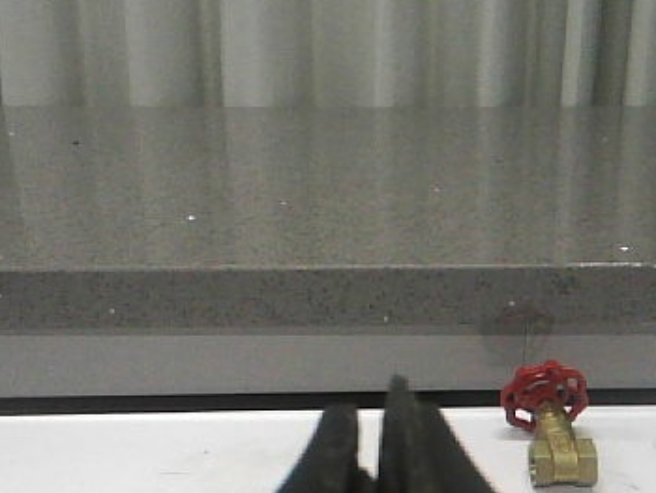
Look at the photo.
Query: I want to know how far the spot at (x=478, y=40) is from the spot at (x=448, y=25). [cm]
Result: Around 4.8 centimeters, point to point.
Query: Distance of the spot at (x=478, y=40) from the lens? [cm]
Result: Approximately 114.8 centimeters.
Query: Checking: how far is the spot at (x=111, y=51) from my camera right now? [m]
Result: The spot at (x=111, y=51) sits about 1.184 meters away.
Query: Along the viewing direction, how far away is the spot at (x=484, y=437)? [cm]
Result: Depth: 54.3 centimeters.
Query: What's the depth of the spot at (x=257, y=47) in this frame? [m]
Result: Close to 1.153 meters.
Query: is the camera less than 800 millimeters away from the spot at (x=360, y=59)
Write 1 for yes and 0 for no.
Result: 0
